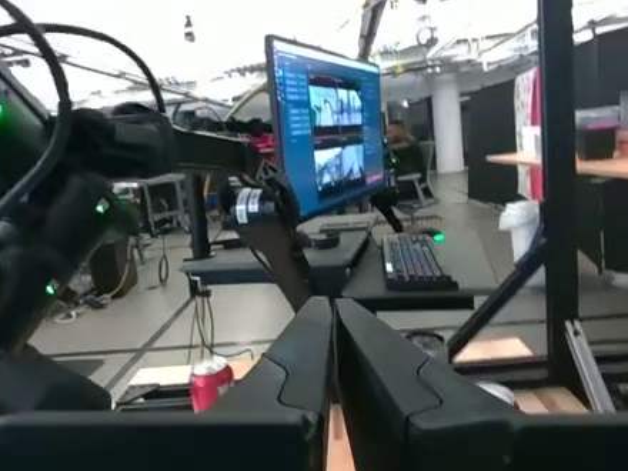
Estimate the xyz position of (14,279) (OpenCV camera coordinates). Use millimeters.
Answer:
(-167, 24, 248)

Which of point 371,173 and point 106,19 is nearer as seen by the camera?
point 371,173

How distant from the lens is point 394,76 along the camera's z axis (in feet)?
15.859

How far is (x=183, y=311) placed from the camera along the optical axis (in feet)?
12.293

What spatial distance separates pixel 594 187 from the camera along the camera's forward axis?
330.0cm

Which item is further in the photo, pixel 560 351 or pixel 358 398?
pixel 560 351

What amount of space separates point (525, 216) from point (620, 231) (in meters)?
0.573

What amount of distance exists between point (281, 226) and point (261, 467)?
20.13 inches

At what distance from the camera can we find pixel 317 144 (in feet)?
3.793

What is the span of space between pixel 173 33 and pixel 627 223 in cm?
415.8

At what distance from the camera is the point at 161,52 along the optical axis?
14.921 feet

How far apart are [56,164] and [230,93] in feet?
15.232

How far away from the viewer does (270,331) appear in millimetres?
3182

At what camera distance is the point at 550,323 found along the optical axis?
0.715 m

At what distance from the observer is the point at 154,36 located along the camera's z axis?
4486 millimetres

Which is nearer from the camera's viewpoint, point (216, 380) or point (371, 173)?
point (216, 380)

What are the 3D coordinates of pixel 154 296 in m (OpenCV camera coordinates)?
(-1.496, 0.569, 4.255)

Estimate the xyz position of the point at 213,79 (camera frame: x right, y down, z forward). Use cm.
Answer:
(-102.3, -158.2, 462.7)

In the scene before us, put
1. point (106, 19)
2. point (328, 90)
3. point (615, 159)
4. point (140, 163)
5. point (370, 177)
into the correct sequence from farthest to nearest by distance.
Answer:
point (106, 19) > point (615, 159) > point (370, 177) > point (328, 90) > point (140, 163)

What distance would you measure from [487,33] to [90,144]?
5167mm

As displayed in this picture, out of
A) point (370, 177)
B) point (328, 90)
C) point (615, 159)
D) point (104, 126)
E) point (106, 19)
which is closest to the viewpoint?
point (104, 126)

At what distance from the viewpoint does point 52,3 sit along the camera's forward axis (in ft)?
12.858

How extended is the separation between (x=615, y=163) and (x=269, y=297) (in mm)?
2601
